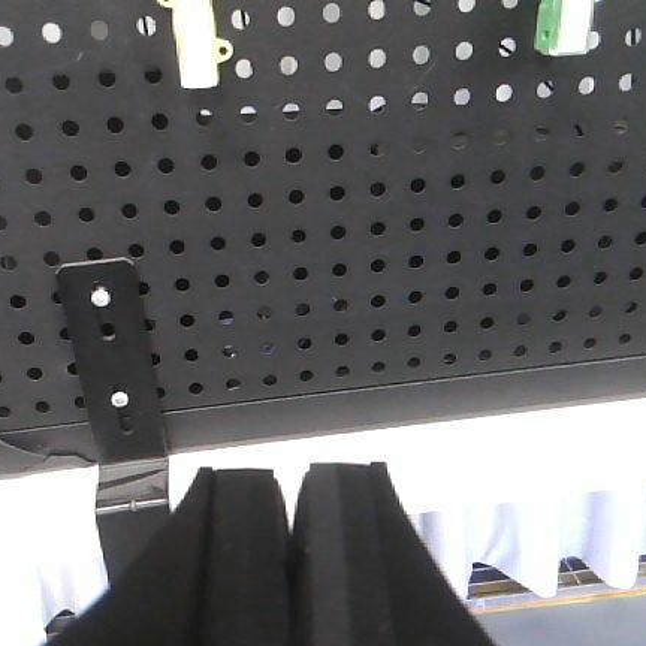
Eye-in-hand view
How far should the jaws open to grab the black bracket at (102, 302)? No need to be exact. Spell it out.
Twenty-nine millimetres.

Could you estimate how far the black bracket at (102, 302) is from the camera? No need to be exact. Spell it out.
Two hundred ninety-two millimetres.

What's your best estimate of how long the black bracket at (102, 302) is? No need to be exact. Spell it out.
One hundred millimetres.

